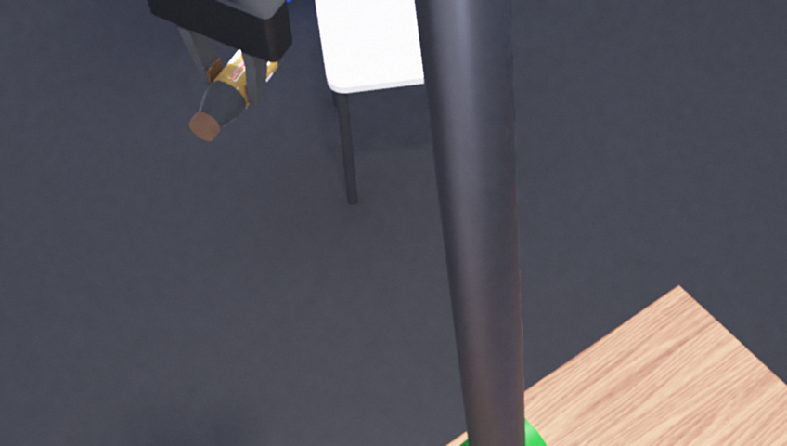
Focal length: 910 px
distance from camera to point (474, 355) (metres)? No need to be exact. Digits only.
0.8

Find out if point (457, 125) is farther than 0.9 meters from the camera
Nope.

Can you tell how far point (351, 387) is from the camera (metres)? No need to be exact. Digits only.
2.2

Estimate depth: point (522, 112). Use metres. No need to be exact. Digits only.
2.7

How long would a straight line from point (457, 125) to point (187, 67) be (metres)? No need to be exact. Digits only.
2.4

